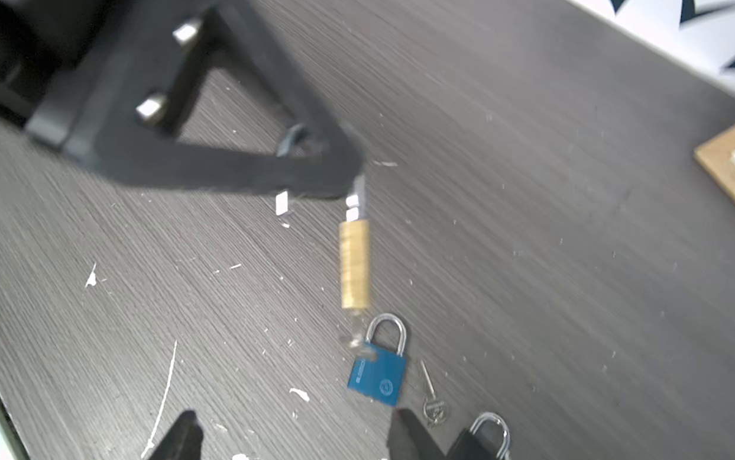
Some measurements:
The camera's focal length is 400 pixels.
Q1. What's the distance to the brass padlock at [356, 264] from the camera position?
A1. 13.4 cm

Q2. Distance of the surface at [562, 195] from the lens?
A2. 41.5 cm

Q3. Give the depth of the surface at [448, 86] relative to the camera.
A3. 45.1 cm

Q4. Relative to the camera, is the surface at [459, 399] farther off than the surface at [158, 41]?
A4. yes

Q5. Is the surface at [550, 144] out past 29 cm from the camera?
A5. yes

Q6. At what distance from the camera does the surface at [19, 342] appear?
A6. 29.3 cm

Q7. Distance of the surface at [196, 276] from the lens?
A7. 33.4 cm

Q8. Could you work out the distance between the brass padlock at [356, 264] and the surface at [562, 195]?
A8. 33.9 cm

